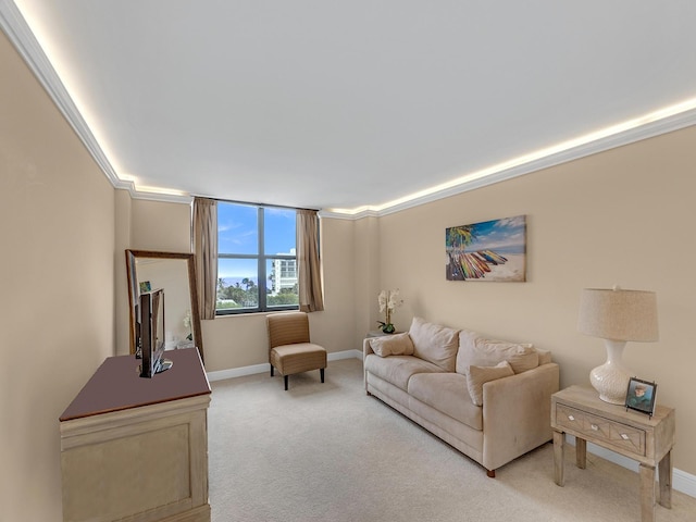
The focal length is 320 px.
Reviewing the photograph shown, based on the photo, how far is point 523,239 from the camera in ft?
10.3

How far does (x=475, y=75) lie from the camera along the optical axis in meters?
1.81

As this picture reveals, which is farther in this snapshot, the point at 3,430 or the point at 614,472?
the point at 614,472

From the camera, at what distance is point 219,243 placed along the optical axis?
4727 millimetres

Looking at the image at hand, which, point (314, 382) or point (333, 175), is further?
point (314, 382)

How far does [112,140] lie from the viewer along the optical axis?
2664mm

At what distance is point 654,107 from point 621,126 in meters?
0.28

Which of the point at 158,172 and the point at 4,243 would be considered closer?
the point at 4,243

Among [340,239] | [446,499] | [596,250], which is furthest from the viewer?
[340,239]

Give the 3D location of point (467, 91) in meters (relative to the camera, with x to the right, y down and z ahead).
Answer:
(0.73, -1.04, 1.96)

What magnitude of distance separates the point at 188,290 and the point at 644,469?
15.1 feet

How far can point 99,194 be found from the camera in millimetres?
2834

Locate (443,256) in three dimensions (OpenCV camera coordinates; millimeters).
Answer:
(1230, -63, 4137)

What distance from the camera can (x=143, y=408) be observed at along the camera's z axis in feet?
4.36

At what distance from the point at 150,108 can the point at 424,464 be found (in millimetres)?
3291

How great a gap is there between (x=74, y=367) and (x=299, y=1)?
7.96 ft

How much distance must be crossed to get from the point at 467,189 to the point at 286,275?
9.91 feet

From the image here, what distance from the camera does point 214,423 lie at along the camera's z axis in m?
3.25

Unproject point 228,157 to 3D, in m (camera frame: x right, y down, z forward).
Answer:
(-1.12, -0.98, 3.00)

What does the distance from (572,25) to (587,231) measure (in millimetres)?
1811

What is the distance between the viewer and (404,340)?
3975 mm

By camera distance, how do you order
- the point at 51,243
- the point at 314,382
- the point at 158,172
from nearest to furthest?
1. the point at 51,243
2. the point at 158,172
3. the point at 314,382

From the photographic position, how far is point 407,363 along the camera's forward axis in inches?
137
